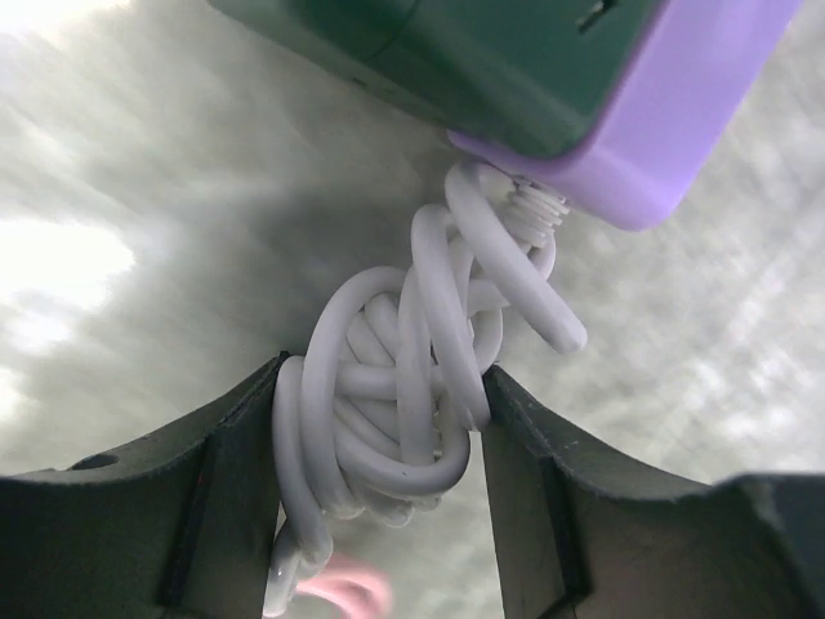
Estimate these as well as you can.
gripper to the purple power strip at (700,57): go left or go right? right
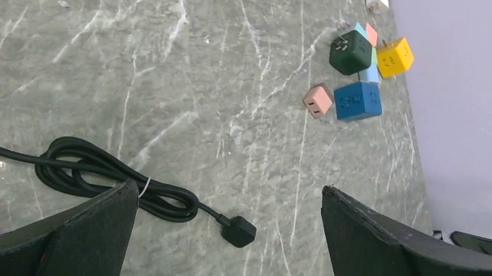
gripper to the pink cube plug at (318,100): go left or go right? right
